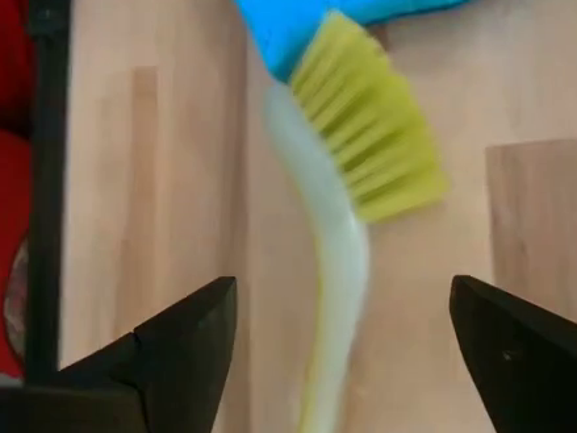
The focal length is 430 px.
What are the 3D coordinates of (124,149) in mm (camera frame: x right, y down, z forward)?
(-72, -29, 191)

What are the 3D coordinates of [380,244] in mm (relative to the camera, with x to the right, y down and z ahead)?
(32, 10, 147)

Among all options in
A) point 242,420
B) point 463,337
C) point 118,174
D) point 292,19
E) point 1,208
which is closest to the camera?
point 463,337

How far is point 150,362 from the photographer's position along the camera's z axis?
0.064 meters

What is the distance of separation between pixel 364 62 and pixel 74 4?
15.6 centimetres

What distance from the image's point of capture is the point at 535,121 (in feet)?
0.430

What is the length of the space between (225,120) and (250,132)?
0.041ft

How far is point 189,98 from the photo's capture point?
0.585 ft

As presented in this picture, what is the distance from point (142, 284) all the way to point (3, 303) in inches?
9.89

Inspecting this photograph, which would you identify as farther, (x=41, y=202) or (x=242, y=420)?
(x=41, y=202)

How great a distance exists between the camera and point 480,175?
136 millimetres

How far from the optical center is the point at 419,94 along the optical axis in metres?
0.145

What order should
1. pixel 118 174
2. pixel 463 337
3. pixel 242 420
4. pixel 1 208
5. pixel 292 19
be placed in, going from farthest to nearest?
pixel 1 208, pixel 118 174, pixel 242 420, pixel 292 19, pixel 463 337

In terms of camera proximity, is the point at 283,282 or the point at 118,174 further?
the point at 118,174

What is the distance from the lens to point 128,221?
0.188 meters

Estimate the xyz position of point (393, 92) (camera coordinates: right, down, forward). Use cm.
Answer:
(3.3, -3.8, 13.1)

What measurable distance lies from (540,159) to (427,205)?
0.123 ft

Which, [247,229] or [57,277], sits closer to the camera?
[247,229]

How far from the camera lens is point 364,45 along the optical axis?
0.132m

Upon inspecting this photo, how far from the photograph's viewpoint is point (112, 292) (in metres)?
0.189

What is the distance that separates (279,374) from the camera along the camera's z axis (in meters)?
0.158
